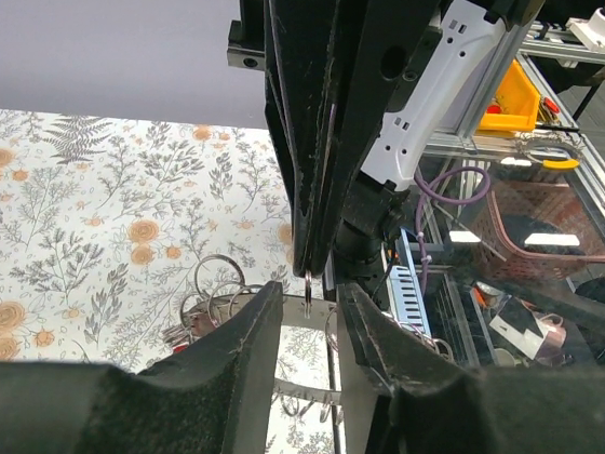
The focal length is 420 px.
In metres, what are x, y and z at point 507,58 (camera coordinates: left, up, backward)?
(-0.343, 0.282, -0.694)

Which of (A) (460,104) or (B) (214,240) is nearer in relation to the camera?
(B) (214,240)

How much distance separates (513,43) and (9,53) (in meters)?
0.811

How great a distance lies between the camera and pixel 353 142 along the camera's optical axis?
134 mm

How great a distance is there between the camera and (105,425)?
0.109 ft

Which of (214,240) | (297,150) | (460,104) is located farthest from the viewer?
(460,104)

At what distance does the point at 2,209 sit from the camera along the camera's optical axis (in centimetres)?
57.5

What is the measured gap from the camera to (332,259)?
57.9cm

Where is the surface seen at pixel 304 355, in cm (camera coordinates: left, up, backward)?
(-0.2, -15.0, -48.9)

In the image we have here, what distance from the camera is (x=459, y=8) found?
0.404 meters

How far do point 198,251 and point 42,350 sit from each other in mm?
207

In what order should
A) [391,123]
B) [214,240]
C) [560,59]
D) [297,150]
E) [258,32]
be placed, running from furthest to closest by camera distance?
1. [560,59]
2. [214,240]
3. [391,123]
4. [258,32]
5. [297,150]

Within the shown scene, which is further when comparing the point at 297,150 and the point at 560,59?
the point at 560,59

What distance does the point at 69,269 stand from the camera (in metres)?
0.526

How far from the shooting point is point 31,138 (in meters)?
0.670

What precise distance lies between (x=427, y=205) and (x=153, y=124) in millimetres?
480

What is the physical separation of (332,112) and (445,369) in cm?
8.5

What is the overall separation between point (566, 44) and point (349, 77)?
52.30 inches

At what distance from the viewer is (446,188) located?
72.5 centimetres

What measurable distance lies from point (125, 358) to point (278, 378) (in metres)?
0.169

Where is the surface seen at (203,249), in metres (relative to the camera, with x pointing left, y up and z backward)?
(0.133, -0.030, -0.572)

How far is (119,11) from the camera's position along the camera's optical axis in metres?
0.644

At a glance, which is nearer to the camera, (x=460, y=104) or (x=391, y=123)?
(x=391, y=123)
